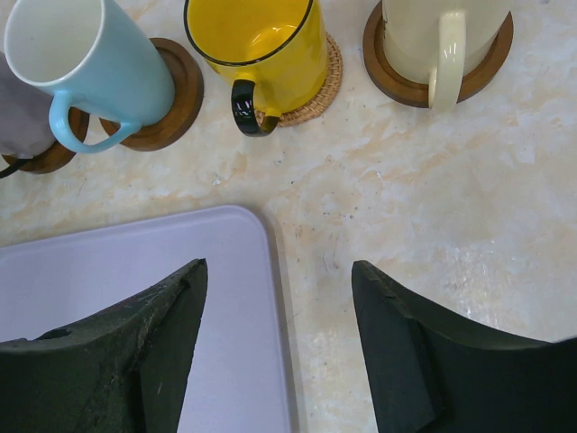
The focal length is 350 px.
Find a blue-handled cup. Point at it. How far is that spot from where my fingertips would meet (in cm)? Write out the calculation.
Where the fingertips would meet: pixel (279, 267), depth ≈ 14.9 cm
Blue-handled cup: pixel (78, 50), depth ≈ 26.8 cm
Forward = object depth - fingertip depth = 26.8 - 14.9 = 11.9 cm
Right of the fingertips ≈ -15.7 cm
Down from the fingertips ≈ -15.0 cm
Total distance = √(forward² + right² + down²) = √(11.9² + (-15.7)² + (-15.0)²) = 24.8 cm
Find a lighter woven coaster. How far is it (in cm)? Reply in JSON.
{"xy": [315, 107], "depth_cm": 29.0}
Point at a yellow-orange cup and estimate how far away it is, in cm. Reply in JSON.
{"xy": [287, 54], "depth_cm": 21.9}
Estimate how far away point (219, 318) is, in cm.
29.1
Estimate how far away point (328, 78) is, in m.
0.290
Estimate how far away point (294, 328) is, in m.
0.277
